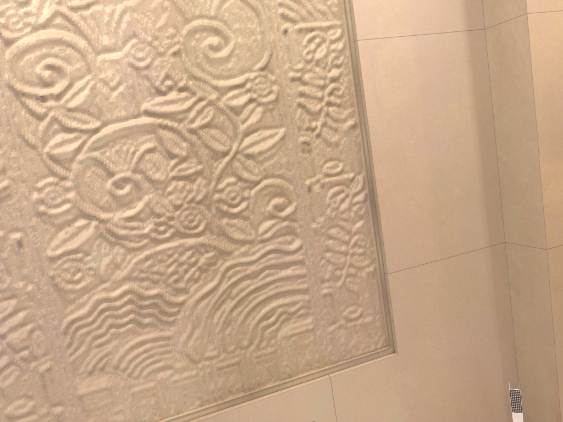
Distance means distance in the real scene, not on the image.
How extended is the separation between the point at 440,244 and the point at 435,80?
47cm

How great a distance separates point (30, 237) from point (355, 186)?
0.81m

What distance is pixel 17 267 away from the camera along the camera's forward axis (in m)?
1.07

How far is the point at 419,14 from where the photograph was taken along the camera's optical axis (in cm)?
134

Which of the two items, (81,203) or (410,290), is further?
(410,290)

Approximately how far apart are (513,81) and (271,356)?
101 cm

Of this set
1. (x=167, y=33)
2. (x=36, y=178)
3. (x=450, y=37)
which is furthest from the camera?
(x=450, y=37)

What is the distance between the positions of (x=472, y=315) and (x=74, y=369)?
1.12 meters

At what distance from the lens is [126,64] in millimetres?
1118

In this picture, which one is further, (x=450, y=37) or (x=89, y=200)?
(x=450, y=37)

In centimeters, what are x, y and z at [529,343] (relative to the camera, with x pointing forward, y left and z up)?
(149, -76, -41)

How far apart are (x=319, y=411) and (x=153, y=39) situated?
1.05m

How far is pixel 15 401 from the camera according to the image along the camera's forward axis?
1094mm

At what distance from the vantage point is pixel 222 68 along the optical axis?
1.20 metres

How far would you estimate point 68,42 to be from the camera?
3.52ft

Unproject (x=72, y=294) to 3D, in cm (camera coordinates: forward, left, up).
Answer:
(112, 48, -19)

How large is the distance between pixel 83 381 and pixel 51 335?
13 cm

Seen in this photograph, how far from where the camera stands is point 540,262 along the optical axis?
139cm

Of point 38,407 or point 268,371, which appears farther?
point 268,371

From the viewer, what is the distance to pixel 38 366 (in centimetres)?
110

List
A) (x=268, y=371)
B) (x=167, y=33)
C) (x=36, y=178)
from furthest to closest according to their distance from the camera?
(x=268, y=371) → (x=167, y=33) → (x=36, y=178)

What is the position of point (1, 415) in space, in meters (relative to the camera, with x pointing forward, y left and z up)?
(1.09, 0.62, -0.45)

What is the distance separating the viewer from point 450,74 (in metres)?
1.39
